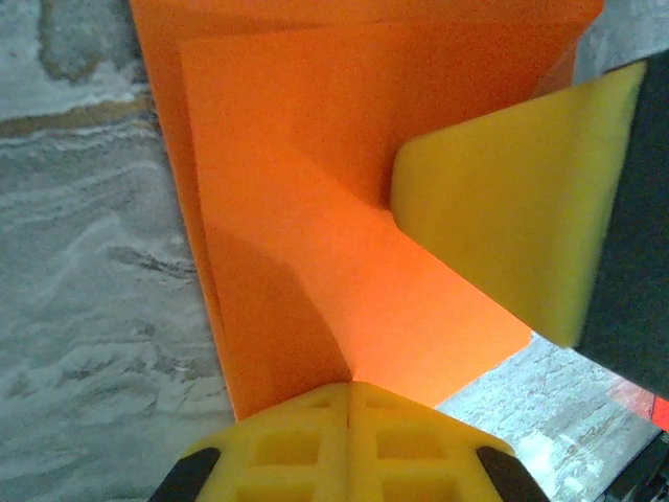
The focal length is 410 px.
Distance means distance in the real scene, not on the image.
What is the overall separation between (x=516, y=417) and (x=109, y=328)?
14.7 cm

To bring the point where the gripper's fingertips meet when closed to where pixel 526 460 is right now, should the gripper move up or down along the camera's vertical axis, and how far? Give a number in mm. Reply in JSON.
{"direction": "down", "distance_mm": 55}

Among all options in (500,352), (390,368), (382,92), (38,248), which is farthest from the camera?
(500,352)

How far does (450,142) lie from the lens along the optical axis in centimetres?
6.4

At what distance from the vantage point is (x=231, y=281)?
0.220 ft

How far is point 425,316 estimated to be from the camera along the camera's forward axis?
9.9cm

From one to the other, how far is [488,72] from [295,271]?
0.186ft

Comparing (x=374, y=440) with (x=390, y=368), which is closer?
(x=374, y=440)

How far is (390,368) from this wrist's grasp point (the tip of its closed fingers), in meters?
0.014

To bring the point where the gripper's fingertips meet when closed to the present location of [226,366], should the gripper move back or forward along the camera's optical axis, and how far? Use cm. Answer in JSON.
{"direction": "back", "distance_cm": 2.1}

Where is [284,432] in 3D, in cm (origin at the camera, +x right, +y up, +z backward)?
(-0.9, -3.1, -7.0)

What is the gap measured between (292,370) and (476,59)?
0.071 m

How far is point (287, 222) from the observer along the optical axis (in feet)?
0.228

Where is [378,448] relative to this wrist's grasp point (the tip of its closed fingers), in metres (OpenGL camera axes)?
(0.005, 0.001, 0.023)

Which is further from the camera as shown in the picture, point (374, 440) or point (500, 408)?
point (500, 408)

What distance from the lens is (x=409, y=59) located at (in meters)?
0.072

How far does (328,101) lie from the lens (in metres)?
0.067

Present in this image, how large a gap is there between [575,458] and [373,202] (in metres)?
0.219

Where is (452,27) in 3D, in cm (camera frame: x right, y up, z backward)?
(2.1, 4.1, -7.5)

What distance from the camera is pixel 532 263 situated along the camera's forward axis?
0.055 meters

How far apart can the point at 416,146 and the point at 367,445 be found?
0.050m

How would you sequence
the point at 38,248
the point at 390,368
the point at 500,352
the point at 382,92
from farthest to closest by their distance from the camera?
the point at 500,352
the point at 390,368
the point at 382,92
the point at 38,248

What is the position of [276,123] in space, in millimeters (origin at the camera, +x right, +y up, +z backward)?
(-10, 20, -63)

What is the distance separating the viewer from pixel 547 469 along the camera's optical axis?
196mm

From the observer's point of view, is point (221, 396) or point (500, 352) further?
point (500, 352)

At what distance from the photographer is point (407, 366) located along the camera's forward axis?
0.101 m

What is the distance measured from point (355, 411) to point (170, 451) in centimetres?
3.4
